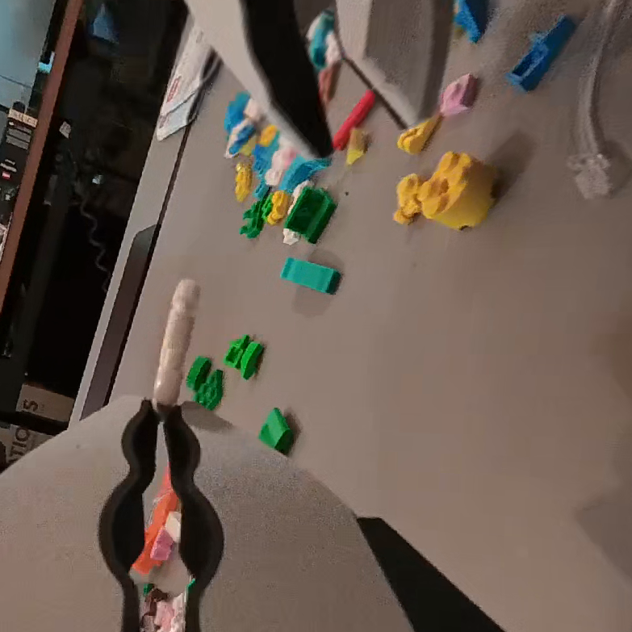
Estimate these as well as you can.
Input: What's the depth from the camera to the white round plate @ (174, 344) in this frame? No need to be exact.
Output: 12 centimeters
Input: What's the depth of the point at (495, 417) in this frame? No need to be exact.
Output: 15 centimeters
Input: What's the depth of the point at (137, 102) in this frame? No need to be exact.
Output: 419 centimeters
